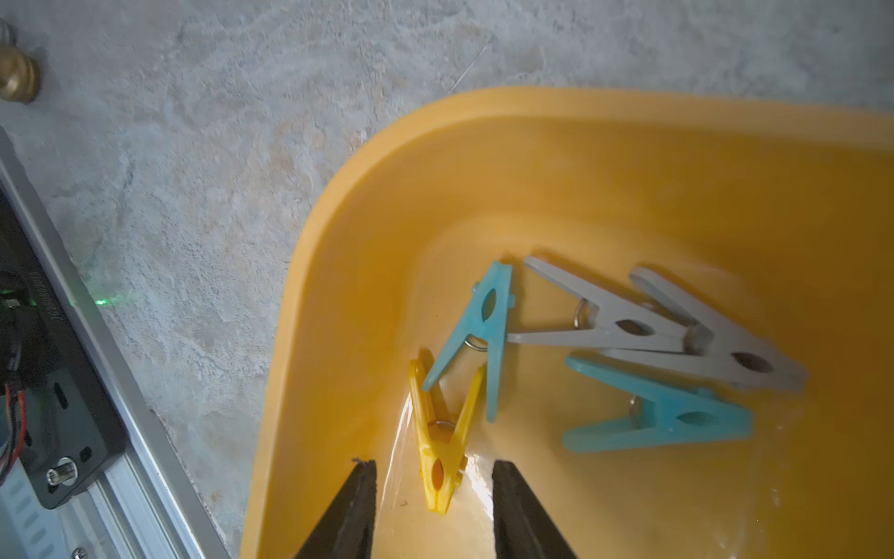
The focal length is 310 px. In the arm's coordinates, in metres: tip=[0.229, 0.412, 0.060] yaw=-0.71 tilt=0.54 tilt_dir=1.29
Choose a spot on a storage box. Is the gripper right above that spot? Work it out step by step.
Storage box: at (339, 290)
Where the gripper would land: (453, 437)
Offset right in the image ≈ -0.026 m
Offset up in the image ≈ 0.052 m
Image right, in the arm's axes = (cos(yaw), sin(yaw)) = (cos(-0.71), sin(-0.71)) = (0.758, -0.652)
Image up, in the arm's axes = (-sin(yaw), cos(yaw)) = (0.652, 0.758)
Move = offset right · image right + offset up · image up = -0.026 · (0.758, -0.652) + 0.052 · (0.652, 0.758) = (0.014, 0.056) m
New position = tip + move = (0.229, 0.412) + (0.014, 0.056) = (0.243, 0.468) m
Length of the move = √(0.014² + 0.056²) = 0.058 m
Lined up (within 0.02 m)? 0.058 ≥ 0.02, so no
